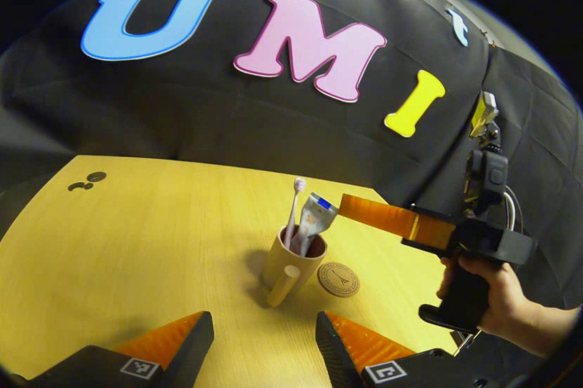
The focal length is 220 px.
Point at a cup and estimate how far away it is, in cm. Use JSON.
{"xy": [289, 269], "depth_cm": 26.9}
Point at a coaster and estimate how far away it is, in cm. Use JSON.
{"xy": [340, 281], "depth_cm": 40.1}
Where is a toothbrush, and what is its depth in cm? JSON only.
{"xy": [286, 241], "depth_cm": 31.1}
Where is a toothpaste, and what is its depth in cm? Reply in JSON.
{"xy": [317, 213], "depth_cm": 28.5}
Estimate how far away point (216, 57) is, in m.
0.368
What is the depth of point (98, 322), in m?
0.197
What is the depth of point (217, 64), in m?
0.385
